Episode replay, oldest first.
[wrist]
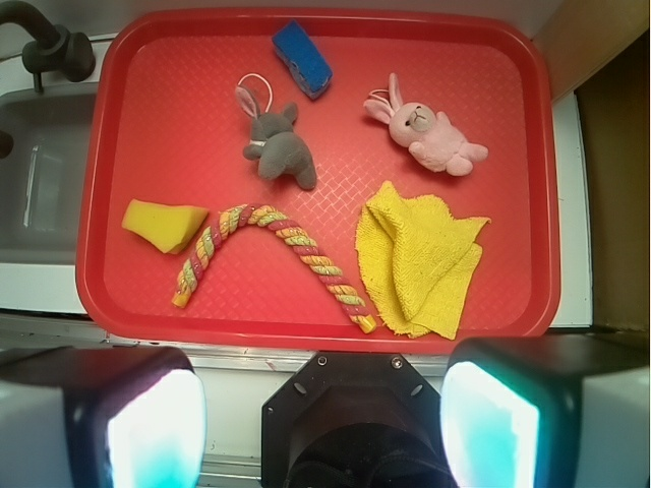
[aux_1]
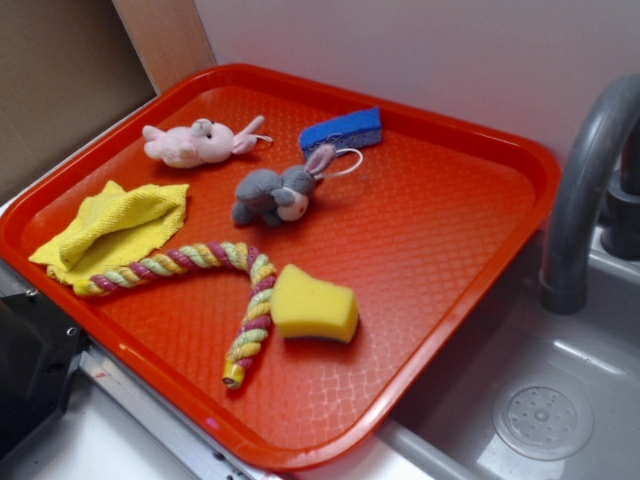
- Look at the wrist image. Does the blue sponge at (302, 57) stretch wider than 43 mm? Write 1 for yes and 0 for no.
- 0
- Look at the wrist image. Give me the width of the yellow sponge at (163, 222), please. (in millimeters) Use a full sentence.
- The width across the yellow sponge at (163, 222) works out to 38 mm.
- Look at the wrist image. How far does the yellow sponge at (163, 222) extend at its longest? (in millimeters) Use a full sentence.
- The span of the yellow sponge at (163, 222) along its longest direction is 60 mm.
